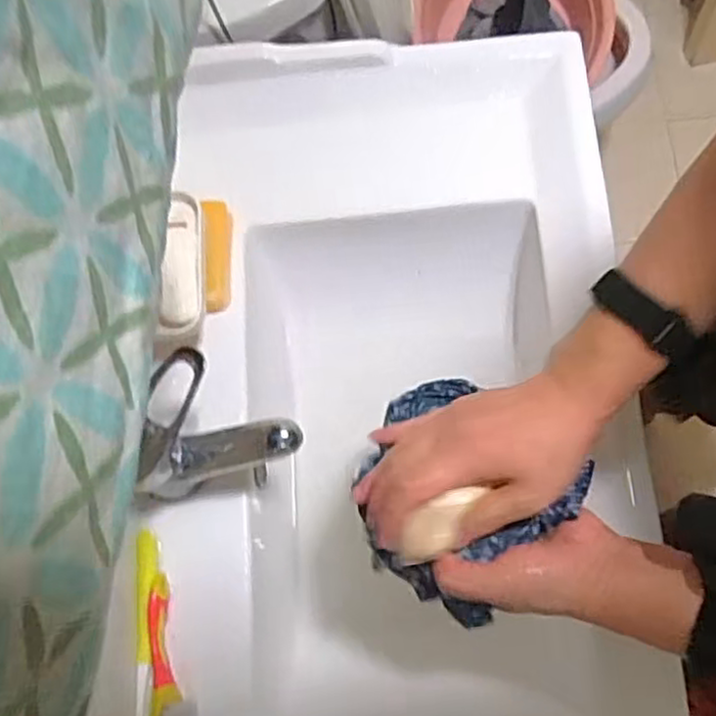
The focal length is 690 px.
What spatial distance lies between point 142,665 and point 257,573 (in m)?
0.161

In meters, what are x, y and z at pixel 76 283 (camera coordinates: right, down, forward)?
(-0.085, -0.022, 0.225)

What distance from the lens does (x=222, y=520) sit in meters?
0.716

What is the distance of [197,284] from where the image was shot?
0.636 m

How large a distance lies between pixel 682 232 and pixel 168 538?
0.539 metres

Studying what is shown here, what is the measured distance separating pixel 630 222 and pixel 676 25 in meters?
0.478

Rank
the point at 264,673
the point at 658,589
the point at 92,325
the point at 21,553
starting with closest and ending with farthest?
the point at 21,553 → the point at 92,325 → the point at 658,589 → the point at 264,673

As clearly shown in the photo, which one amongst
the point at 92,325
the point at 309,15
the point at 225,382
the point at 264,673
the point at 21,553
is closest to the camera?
the point at 21,553

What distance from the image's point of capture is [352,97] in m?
0.730

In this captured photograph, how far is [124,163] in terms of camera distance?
0.846 feet

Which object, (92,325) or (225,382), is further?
(225,382)

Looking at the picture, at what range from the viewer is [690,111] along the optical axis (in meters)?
1.600

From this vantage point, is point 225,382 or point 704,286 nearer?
point 704,286

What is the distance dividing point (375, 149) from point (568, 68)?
0.212m

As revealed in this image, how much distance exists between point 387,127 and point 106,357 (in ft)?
1.879

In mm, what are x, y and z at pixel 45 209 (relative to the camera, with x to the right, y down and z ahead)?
(-88, -42, 214)

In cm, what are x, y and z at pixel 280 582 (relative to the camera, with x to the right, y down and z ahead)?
(-7.8, 23.0, 70.4)

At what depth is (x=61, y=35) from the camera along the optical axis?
226mm

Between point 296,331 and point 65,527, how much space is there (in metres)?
0.551

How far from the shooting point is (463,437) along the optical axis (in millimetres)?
428

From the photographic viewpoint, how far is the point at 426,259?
28.48 inches

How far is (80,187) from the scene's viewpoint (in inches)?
9.12

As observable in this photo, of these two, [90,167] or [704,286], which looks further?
[704,286]
